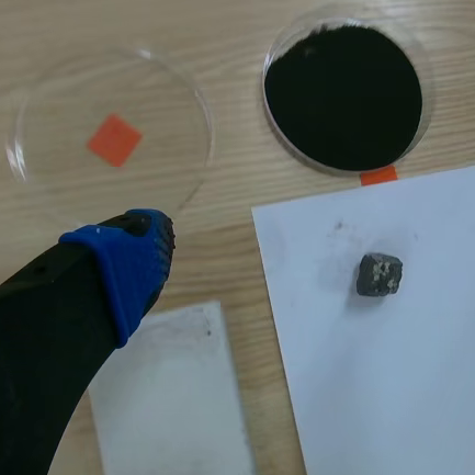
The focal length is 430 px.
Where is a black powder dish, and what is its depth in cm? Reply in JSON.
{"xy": [342, 93], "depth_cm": 22.2}
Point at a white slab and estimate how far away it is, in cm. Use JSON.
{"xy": [165, 395], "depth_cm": 18.3}
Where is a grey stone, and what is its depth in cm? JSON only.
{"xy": [380, 276], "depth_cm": 19.4}
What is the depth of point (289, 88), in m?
0.218
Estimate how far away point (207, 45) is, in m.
0.217
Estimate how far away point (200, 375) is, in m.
0.186
